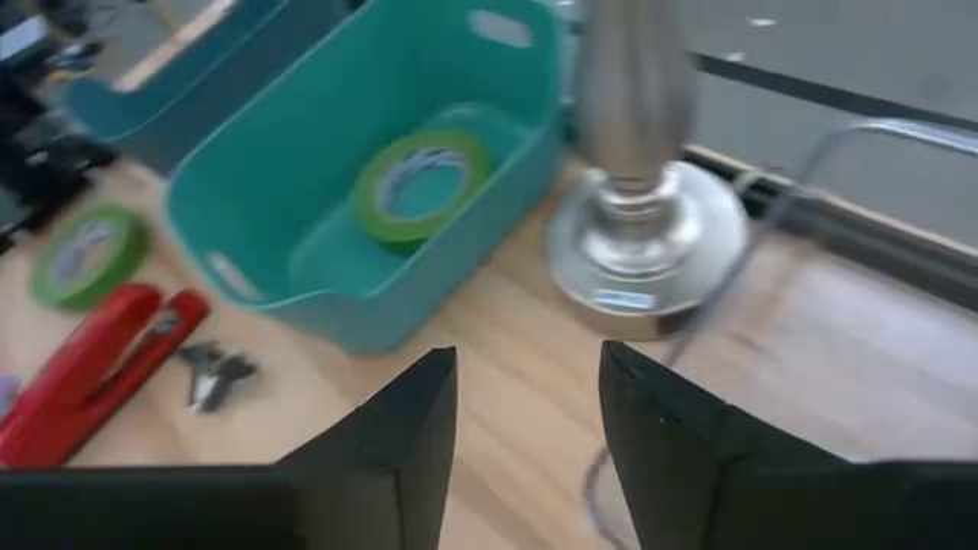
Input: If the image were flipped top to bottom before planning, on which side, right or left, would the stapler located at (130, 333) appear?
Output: left
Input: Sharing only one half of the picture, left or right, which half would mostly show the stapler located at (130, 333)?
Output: left
